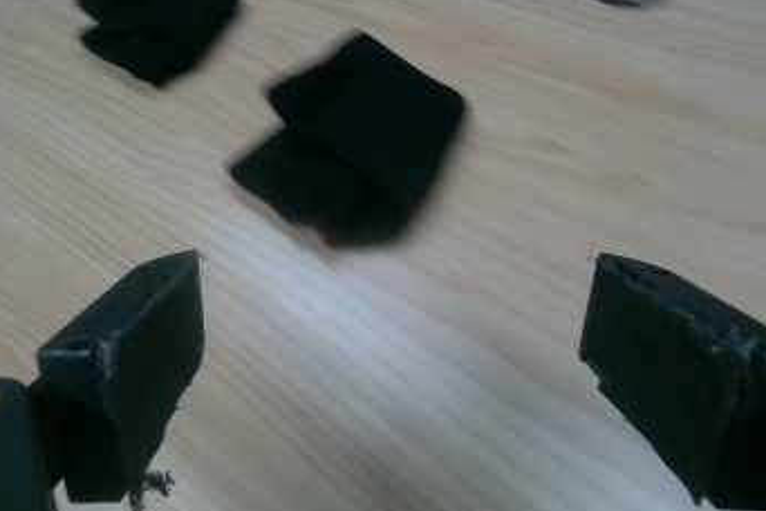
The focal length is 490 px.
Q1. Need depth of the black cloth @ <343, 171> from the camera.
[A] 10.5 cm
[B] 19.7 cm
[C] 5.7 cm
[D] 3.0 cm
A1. B

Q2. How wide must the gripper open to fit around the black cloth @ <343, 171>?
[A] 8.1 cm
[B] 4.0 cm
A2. A

